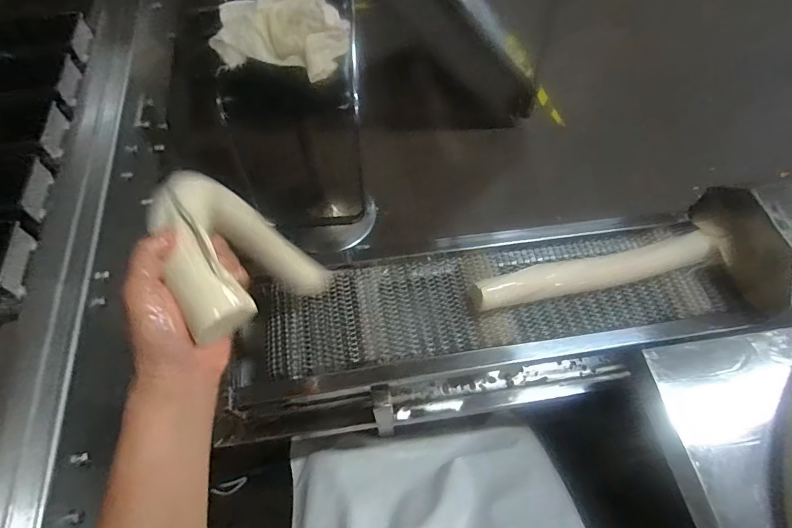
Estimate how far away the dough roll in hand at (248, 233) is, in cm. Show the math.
Opposite edges: (173, 172), (244, 326)
Real size ≈ 17.5 cm
Apparent size = √((244 − 173)² + (326 − 172)²) = 170 px
Focal length ≈ 440 px
Depth = focal length × real size ÷ apparent size = 440 × 17.5 ÷ 170 = 45.3 cm
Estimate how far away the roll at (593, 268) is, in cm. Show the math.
Opposite edges: (471, 299), (718, 245)
Real size ≈ 36.2 cm
Apparent size = √((718 − 471)² + (299 − 245)²) = 253 px
Depth = focal length × real size ÷ apparent size = 440 × 36.2 ÷ 253 = 63.0 cm
